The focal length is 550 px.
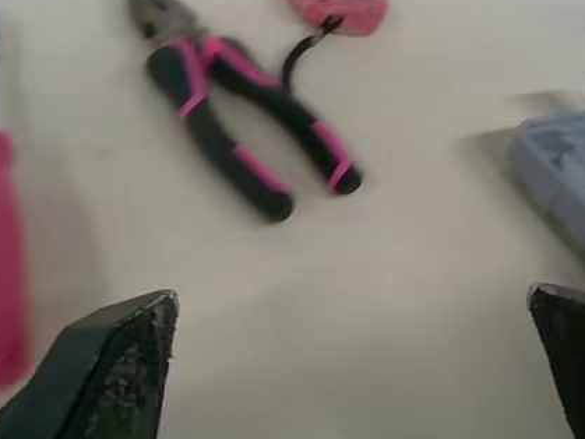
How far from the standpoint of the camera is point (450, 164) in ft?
0.835

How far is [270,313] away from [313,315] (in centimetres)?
1.5

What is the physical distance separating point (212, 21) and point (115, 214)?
13.8cm

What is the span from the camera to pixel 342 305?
0.185 metres

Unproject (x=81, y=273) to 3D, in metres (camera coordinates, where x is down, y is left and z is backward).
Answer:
(0.017, 0.064, -0.168)

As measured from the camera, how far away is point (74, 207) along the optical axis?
0.183 meters

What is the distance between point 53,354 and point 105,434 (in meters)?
0.012

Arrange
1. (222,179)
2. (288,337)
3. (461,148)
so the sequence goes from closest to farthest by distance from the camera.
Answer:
(288,337) → (222,179) → (461,148)

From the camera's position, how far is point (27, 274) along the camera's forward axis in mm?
162

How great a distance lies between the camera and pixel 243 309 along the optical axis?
17.4cm

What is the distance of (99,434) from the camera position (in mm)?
64

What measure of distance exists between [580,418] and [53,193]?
16.5 cm

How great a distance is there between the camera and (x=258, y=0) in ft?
1.013

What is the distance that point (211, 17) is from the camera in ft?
0.932

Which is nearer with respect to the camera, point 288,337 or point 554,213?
point 288,337

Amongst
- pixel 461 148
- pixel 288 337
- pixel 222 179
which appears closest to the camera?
pixel 288 337

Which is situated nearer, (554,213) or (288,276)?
(288,276)

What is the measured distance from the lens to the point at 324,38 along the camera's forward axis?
299mm

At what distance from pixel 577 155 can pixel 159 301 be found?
24.1 centimetres

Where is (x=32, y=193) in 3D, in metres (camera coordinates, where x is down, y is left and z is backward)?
(-0.008, 0.085, -0.182)

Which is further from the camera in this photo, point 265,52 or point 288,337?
point 265,52

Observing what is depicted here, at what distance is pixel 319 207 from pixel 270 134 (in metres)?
0.042

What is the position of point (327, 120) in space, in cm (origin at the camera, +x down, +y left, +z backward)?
(-4.4, -1.6, -25.3)
